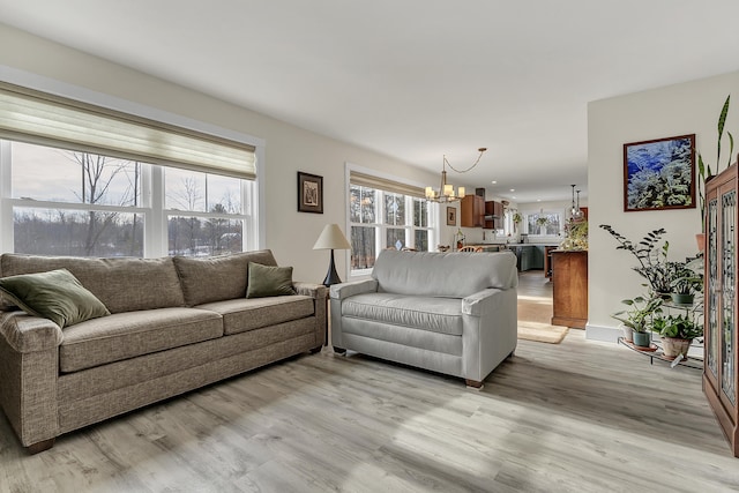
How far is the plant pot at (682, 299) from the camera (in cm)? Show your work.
Endpoints: (671, 298), (694, 299)
True size ≈ 17.2 cm
Apparent size = √((694 - 671)² + (299 - 298)²) = 23 px
Focal length ≈ 360 px
Distance from the camera = focal length × true size / apparent size = 360 × 17.2 / 23 = 269.2 cm
